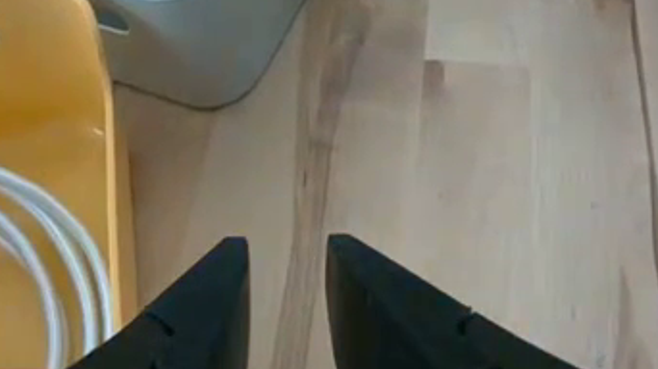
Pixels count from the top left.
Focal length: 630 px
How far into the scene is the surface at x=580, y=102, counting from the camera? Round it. 0.27 m.
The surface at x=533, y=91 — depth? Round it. 0.28 m.
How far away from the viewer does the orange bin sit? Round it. 0.26 m.
